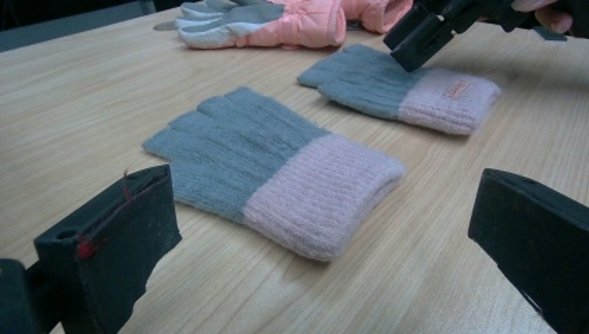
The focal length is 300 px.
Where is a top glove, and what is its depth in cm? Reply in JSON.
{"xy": [220, 24], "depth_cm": 33.5}
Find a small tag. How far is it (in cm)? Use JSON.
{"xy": [454, 92], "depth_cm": 22.3}
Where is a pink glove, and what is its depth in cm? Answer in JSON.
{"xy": [379, 17], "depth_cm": 34.8}
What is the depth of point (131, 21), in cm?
45.5
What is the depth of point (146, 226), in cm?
7.8
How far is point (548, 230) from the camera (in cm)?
6.5
